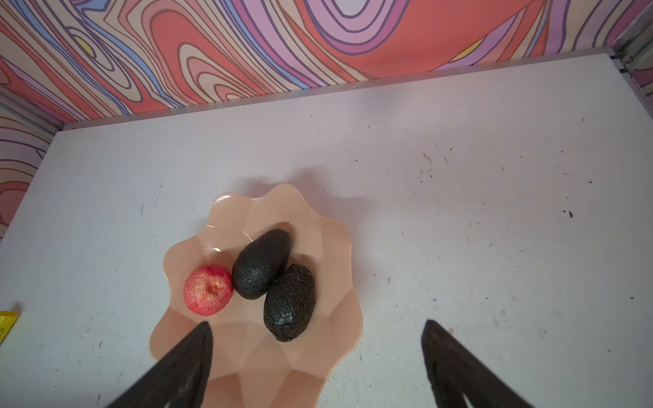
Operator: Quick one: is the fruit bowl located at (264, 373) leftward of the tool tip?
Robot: Yes.
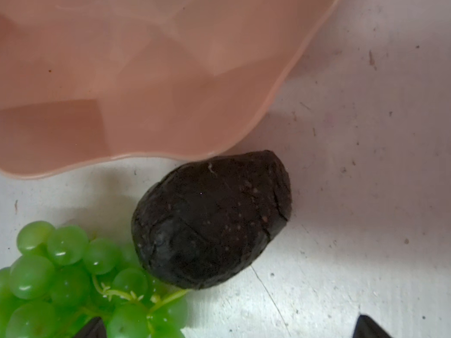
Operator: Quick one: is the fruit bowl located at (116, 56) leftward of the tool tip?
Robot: Yes.
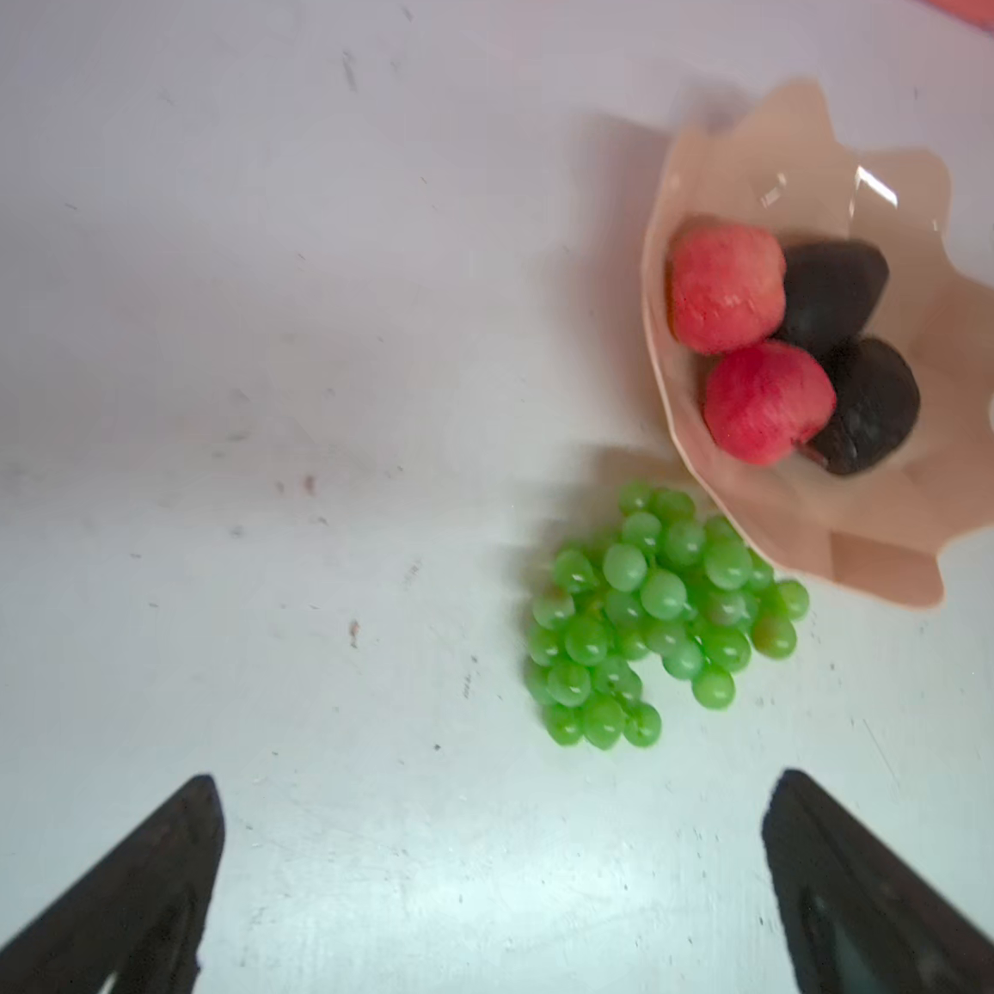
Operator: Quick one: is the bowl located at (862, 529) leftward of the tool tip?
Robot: No.
